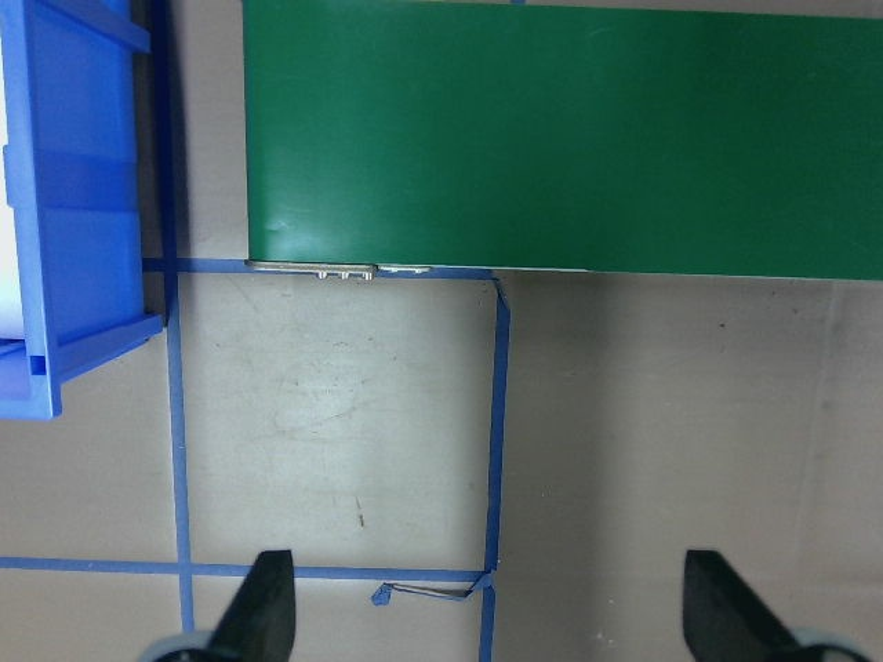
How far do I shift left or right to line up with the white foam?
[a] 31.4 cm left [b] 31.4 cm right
a

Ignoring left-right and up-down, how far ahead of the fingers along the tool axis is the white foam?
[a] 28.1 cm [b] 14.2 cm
a

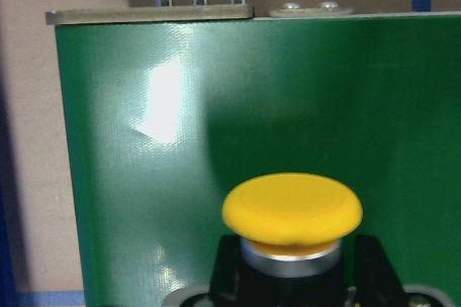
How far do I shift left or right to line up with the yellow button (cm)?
0.7 cm left

